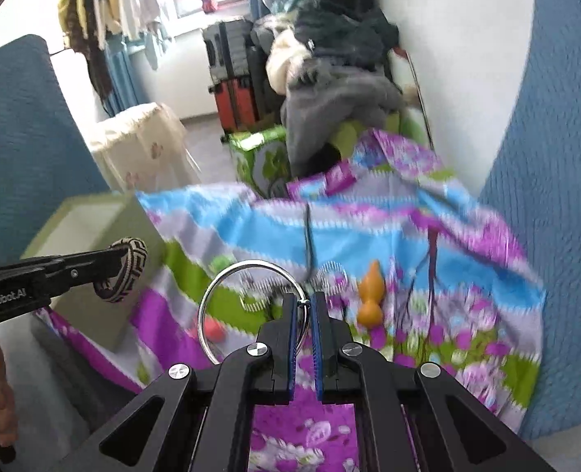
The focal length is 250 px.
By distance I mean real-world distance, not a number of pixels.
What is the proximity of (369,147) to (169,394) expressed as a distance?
1.947 ft

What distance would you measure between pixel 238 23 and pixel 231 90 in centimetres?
45.2

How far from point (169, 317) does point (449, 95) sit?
2.397 ft

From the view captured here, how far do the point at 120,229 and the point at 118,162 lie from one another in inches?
16.60

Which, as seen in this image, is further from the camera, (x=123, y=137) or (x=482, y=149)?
(x=123, y=137)

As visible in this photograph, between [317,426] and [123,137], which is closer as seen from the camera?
[317,426]

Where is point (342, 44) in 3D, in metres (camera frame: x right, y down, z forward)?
(0.161, -0.618, 0.627)

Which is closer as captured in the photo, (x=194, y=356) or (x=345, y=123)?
(x=194, y=356)

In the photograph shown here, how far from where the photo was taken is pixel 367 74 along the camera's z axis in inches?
19.89

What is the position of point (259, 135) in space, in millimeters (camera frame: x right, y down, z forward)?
(-102, -323, 767)

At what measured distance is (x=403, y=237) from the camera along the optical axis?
30.2 cm

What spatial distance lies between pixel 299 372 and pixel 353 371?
16.9cm

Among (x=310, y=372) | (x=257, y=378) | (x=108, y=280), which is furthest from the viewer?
(x=310, y=372)

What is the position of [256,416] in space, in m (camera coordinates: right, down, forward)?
(-0.032, 0.164, 0.185)

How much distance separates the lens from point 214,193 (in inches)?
17.03

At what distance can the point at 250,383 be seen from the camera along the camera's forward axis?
0.220ft

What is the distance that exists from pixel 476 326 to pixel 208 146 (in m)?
1.799

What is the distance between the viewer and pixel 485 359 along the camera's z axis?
17.2 centimetres

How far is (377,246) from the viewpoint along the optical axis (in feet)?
1.008

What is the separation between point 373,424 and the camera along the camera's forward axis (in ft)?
0.154

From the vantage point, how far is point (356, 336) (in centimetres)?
23.7

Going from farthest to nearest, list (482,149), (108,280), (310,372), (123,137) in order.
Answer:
(123,137)
(482,149)
(310,372)
(108,280)

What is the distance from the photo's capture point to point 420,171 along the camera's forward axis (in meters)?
0.430
